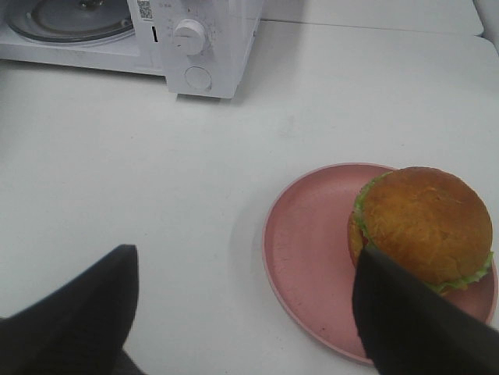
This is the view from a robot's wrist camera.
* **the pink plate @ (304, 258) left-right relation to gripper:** Right
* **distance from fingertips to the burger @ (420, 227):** 20.0 cm
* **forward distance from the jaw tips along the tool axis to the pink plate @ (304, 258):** 21.9 cm
